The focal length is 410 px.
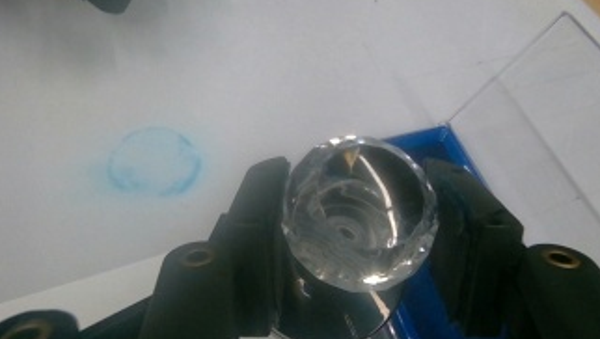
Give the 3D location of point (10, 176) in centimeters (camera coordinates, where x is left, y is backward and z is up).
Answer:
(14.8, -21.4, -0.3)

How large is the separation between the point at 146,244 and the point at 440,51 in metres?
0.24

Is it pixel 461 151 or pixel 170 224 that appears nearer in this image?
pixel 170 224

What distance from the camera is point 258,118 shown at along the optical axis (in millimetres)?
250

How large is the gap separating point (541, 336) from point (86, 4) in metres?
0.32

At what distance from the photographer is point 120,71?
0.26 metres

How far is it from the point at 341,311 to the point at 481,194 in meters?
0.04

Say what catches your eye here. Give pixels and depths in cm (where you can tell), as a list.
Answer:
- round stamp (356,211)
- white table (209,53): 27.4 cm

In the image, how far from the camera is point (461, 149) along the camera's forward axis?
232 millimetres

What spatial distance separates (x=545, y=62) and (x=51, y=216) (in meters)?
0.26

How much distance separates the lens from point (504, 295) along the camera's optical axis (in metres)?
0.08

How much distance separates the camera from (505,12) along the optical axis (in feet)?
1.11

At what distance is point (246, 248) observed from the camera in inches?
3.03

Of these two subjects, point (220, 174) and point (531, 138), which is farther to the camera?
point (531, 138)

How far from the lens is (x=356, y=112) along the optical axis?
26.1 cm

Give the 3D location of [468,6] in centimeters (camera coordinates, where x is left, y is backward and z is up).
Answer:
(-14.3, -33.7, 13.8)

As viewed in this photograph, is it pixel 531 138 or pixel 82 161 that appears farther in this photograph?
pixel 531 138

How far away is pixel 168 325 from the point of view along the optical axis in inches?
2.24
